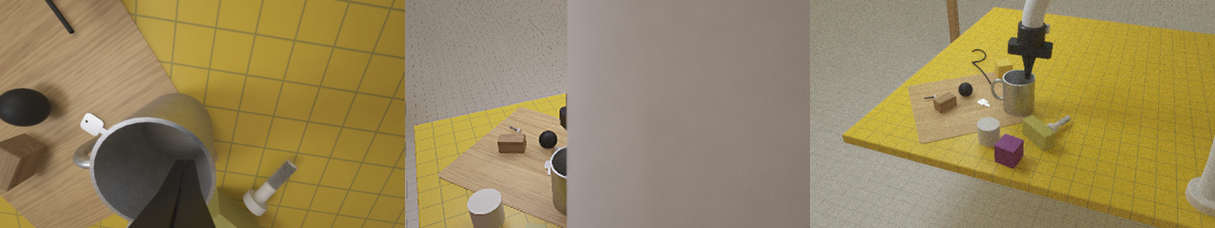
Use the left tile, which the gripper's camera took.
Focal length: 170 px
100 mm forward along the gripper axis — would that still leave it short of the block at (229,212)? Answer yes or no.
no
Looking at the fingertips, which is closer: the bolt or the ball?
bolt
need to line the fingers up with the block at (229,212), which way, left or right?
right
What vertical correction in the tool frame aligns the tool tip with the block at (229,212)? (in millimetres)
down: 110
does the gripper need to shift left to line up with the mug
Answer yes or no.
yes
